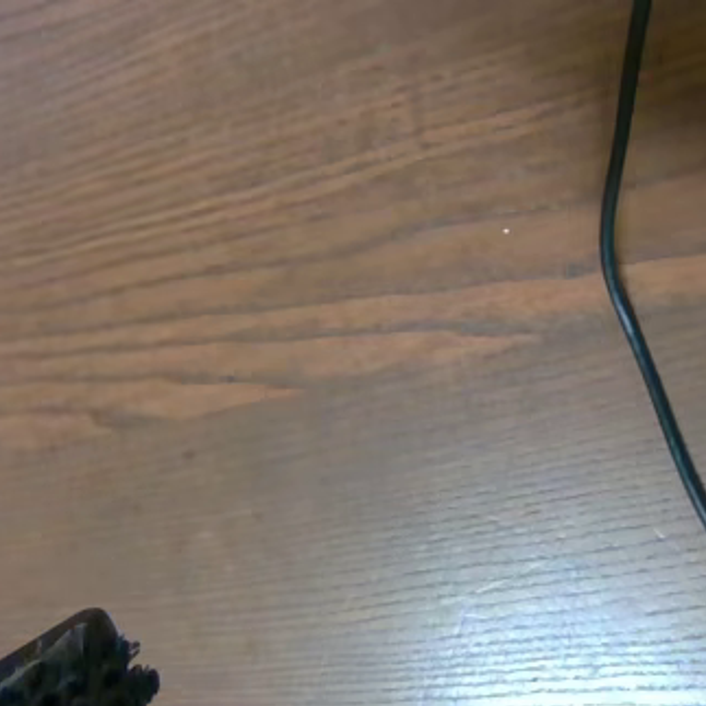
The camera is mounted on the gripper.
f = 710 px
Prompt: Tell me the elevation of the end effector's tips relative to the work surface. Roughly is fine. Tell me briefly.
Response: The tool tip's height over the work surface is 7 inches.

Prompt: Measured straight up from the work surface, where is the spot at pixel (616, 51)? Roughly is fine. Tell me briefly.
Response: The spot at pixel (616, 51) is 0 inches above the work surface.

